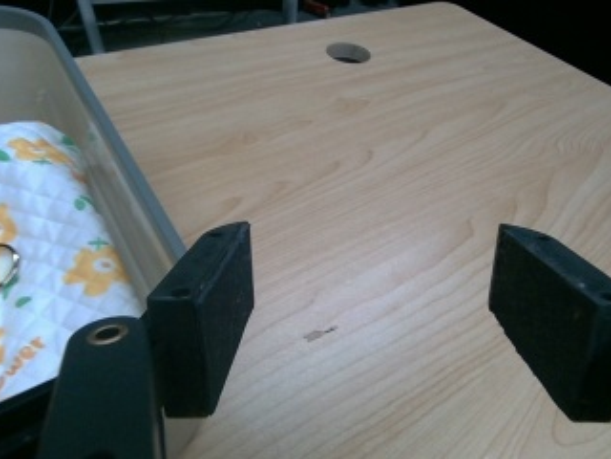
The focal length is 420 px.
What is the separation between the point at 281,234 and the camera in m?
0.270

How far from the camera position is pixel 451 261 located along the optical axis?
0.264 m

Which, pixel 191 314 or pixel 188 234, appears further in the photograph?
pixel 188 234

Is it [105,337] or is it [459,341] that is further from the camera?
[459,341]

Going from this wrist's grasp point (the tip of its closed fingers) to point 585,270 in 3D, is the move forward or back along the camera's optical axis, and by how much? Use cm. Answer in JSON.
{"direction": "back", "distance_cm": 4.0}

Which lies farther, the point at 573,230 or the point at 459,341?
the point at 573,230

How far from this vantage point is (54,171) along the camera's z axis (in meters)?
0.228

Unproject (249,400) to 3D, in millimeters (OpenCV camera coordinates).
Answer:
(-26, 81, 198)

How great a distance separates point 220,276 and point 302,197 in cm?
21.7

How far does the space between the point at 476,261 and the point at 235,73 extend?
28.0 centimetres

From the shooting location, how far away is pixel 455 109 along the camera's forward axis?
390mm

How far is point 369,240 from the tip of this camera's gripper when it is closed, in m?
0.161

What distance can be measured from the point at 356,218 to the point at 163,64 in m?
0.254

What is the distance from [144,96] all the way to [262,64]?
121mm

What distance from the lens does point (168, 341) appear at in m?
0.071

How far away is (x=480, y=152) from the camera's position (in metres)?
0.347

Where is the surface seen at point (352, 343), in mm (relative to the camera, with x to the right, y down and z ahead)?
(25, 61, 221)

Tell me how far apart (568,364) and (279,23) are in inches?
87.52

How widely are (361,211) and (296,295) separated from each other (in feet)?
0.273

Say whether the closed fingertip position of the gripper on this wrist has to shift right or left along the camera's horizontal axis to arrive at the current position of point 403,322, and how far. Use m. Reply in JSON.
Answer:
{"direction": "right", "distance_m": 0.039}

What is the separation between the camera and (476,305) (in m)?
0.243

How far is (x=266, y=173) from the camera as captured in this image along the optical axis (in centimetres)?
30.8

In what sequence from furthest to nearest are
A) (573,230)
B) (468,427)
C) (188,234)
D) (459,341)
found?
(573,230) > (188,234) > (459,341) > (468,427)

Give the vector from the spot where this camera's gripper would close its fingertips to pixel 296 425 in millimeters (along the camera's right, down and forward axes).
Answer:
(-21, 83, 80)

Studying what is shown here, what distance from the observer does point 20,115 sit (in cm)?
28.7

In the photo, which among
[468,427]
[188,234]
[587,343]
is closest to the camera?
[587,343]

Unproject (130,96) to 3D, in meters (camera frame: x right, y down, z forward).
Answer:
(-0.147, -0.112, 0.360)
